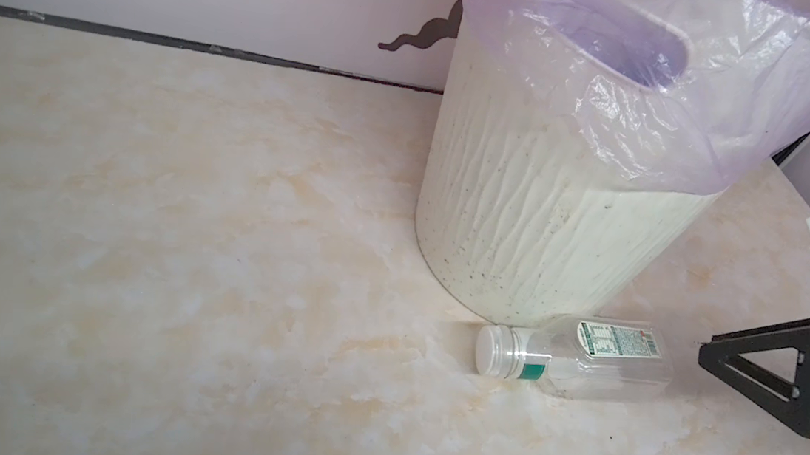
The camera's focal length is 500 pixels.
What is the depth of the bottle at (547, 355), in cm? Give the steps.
Physical size ≈ 16.6 cm
Opposite edges: (475, 352), (671, 362)
Size in the image = √((671 − 475)² + (362 − 352)²) = 196 px
Depth = focal length × physical size ÷ size in the image = 500 × 16.6 ÷ 196 = 42.3 cm
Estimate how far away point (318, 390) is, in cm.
37.3
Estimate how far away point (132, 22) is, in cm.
55.7
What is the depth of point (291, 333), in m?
0.393
